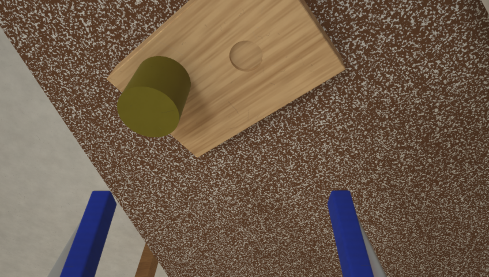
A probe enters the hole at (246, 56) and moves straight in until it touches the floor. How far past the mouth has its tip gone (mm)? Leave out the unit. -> 3
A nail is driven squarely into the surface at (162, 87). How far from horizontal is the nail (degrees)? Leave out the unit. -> 0
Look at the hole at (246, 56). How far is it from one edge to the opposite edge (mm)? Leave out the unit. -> 19
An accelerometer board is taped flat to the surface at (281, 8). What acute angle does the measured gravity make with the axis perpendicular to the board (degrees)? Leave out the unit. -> 0
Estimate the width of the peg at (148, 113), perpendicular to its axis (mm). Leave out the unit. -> 34
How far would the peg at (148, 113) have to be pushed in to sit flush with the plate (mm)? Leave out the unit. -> 35
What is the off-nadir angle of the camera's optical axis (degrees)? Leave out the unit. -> 40
